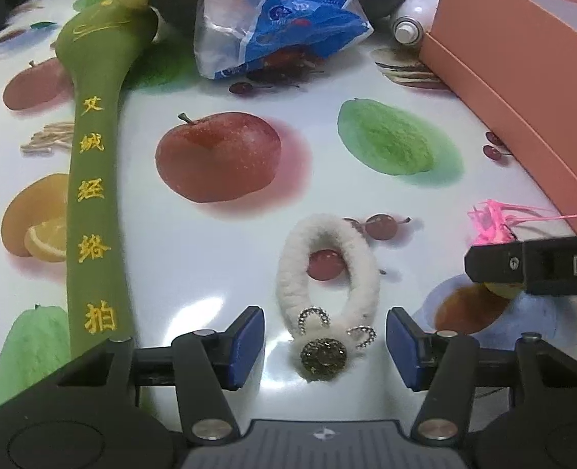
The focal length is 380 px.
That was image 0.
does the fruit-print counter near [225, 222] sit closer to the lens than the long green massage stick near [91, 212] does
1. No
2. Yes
1
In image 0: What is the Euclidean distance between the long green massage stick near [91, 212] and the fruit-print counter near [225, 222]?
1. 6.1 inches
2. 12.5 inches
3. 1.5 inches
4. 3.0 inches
4
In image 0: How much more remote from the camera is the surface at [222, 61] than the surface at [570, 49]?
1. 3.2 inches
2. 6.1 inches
1
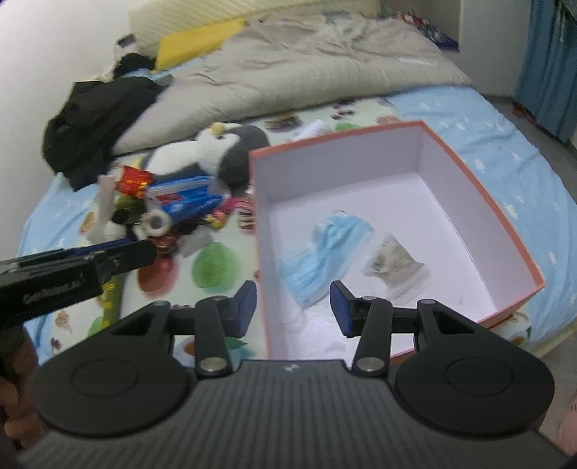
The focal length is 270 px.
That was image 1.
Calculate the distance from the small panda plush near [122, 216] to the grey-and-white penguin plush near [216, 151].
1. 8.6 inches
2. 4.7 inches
1
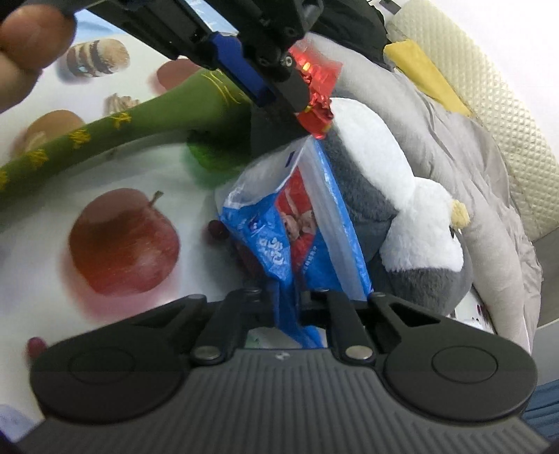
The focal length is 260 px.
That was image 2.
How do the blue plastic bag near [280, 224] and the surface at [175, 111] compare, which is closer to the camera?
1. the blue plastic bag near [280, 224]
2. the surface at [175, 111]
1
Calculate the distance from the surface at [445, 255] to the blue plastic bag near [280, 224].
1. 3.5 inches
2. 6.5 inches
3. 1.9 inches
2
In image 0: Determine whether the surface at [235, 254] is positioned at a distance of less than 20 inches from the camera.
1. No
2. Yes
2
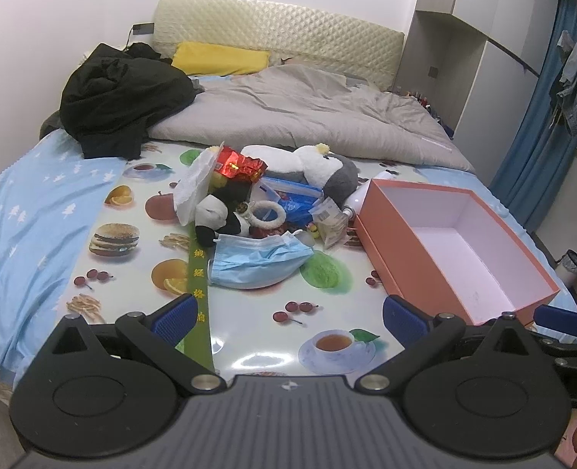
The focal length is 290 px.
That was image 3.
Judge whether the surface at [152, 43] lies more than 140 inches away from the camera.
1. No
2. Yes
1
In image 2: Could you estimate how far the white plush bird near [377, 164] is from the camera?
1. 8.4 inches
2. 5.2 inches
1
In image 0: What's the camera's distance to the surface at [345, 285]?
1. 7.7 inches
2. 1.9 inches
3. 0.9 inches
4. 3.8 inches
1
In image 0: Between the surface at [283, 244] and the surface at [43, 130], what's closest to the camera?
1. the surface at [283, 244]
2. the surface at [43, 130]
1
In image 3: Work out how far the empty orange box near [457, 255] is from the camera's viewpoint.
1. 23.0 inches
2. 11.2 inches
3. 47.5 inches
1
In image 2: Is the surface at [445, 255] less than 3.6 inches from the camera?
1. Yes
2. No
2
